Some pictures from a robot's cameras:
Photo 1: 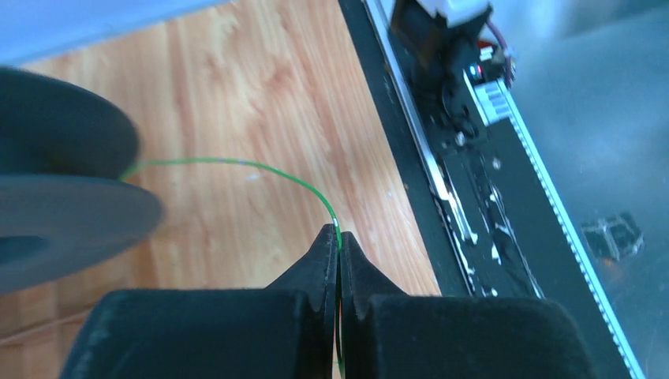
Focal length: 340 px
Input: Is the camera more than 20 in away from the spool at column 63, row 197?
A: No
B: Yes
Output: A
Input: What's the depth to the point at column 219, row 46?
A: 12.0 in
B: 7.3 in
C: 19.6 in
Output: C
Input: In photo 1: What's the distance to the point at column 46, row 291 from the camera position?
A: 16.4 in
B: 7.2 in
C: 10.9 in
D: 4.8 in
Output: A
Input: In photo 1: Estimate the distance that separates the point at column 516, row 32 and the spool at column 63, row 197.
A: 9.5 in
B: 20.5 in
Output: B
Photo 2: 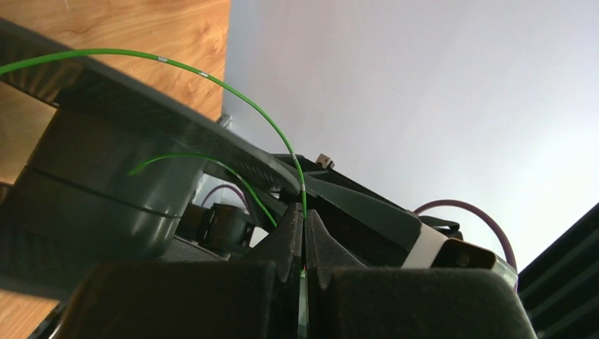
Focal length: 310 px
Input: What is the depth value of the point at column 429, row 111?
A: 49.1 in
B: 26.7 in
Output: B
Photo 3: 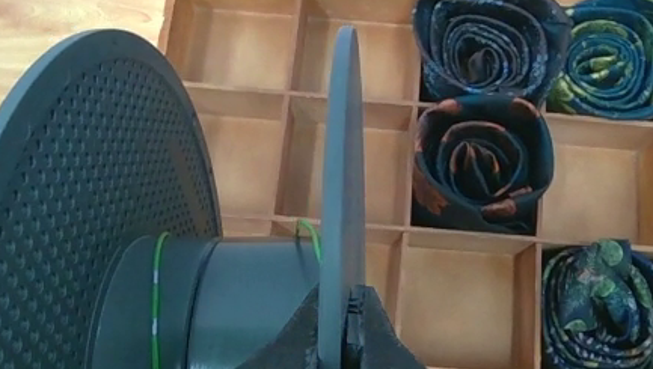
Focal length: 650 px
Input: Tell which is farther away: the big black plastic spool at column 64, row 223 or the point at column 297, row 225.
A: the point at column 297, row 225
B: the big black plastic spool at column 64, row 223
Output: A
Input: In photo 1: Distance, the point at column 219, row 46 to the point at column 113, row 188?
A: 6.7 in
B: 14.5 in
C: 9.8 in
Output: B
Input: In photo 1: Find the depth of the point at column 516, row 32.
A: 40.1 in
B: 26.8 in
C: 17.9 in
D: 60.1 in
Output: C
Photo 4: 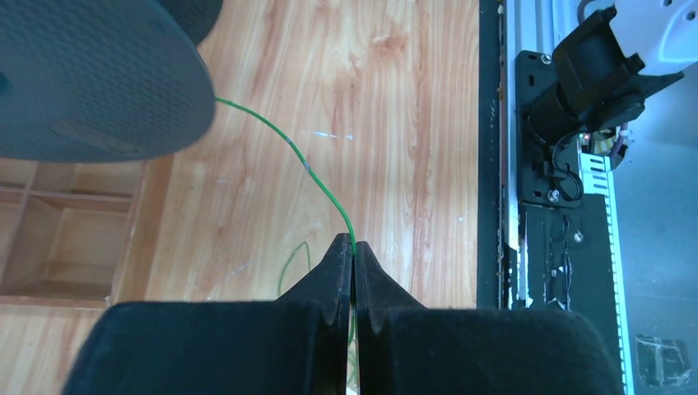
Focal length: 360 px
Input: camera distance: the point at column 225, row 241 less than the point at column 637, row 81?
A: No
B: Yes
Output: A
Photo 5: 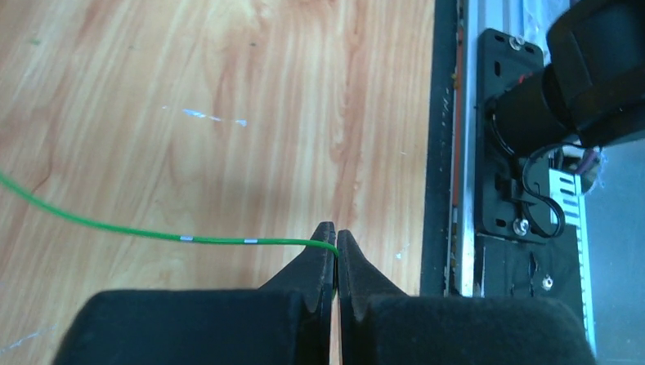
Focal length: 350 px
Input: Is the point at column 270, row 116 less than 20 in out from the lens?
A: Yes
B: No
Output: A
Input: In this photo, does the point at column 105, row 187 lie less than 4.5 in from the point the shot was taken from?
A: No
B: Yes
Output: A
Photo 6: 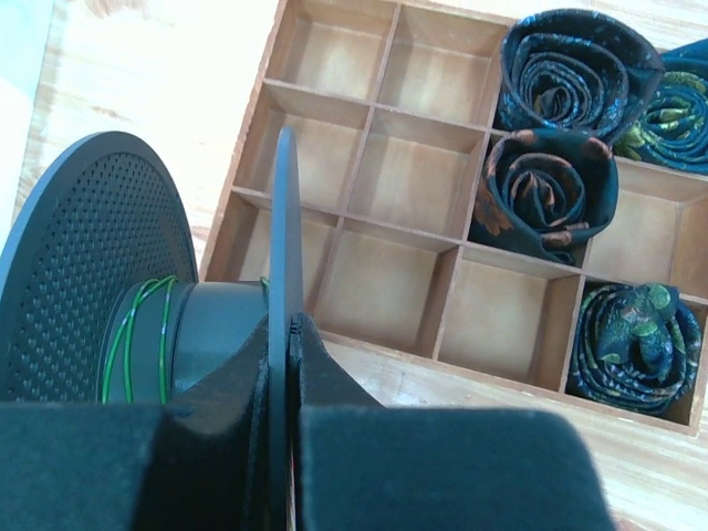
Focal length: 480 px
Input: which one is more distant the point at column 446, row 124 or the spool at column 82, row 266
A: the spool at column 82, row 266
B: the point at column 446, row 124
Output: B
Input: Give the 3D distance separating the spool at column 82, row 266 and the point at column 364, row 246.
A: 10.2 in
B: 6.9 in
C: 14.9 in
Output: A
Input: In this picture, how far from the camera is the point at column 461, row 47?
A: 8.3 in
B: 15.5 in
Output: B
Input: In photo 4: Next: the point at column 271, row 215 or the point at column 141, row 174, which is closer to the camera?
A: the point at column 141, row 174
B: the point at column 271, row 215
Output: A
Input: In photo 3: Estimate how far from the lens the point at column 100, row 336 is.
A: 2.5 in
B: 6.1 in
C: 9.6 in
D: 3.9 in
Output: B
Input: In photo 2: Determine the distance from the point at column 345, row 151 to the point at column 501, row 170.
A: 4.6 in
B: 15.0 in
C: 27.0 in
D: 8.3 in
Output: B
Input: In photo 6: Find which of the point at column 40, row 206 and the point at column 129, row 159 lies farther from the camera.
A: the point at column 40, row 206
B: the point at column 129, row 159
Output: B
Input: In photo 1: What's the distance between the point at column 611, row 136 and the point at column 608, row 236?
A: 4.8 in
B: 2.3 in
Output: A
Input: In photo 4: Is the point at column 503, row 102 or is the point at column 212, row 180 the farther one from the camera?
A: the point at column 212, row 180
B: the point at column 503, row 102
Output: B
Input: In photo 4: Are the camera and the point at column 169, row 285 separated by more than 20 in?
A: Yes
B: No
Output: B
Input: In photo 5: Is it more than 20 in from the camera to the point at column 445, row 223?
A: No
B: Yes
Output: A
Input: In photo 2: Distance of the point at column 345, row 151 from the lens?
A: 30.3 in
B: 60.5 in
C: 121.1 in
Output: A
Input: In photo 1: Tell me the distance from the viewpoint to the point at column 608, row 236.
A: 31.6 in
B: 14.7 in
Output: B
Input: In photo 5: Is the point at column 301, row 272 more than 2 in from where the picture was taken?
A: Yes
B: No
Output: A
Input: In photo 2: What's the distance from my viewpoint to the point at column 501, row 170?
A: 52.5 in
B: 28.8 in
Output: B
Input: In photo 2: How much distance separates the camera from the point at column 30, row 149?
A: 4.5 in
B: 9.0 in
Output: B
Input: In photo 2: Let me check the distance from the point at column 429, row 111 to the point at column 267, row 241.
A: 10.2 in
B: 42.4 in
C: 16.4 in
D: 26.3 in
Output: D
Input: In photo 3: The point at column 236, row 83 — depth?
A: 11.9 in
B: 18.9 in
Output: B
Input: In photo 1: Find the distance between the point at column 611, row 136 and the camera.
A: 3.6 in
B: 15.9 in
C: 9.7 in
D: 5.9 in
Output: B
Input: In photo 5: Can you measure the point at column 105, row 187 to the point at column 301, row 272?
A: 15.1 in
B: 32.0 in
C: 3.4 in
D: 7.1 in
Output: D
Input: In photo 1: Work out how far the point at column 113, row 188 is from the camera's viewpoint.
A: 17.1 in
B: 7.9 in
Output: B
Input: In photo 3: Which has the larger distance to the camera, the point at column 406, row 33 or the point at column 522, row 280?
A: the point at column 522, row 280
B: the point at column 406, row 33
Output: B
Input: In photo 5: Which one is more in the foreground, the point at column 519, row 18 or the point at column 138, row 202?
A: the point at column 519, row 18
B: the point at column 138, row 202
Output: B
